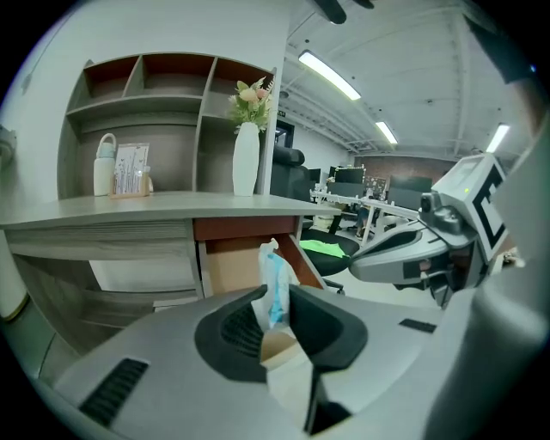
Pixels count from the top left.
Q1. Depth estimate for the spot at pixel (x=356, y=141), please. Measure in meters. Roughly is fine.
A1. 3.42 m.

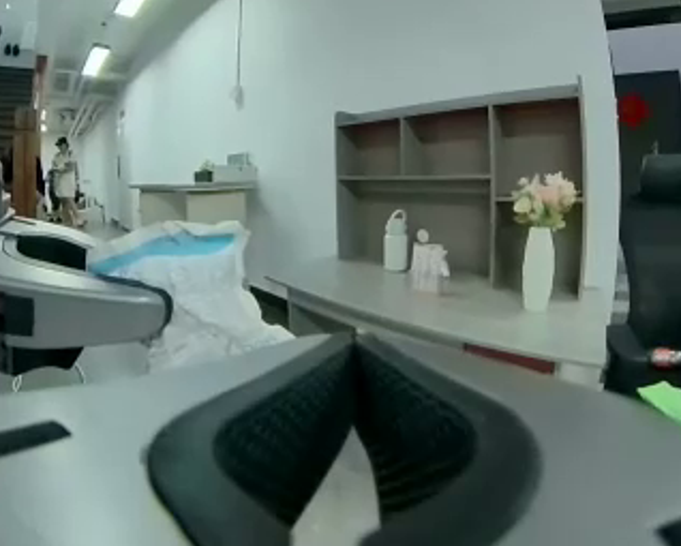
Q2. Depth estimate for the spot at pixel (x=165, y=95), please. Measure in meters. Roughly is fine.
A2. 2.64 m.

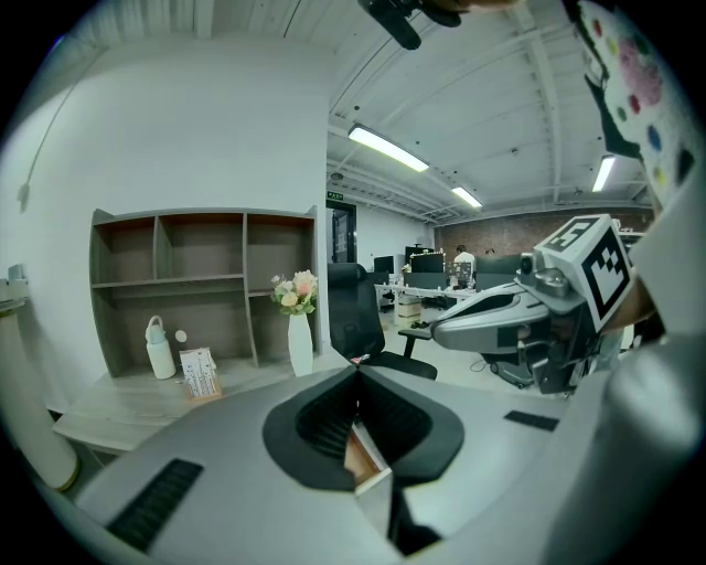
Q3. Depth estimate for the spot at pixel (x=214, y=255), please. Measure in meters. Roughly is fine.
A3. 0.52 m.

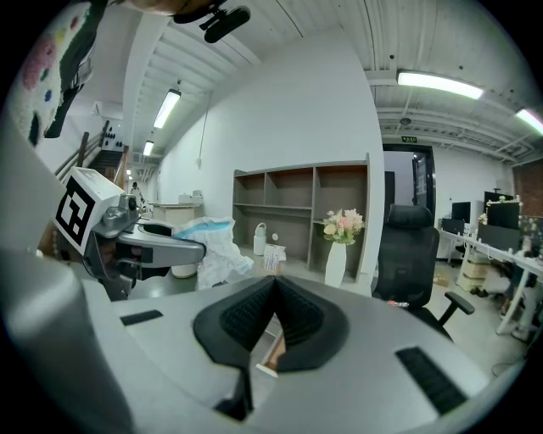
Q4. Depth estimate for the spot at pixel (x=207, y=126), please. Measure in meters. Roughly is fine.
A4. 1.47 m.

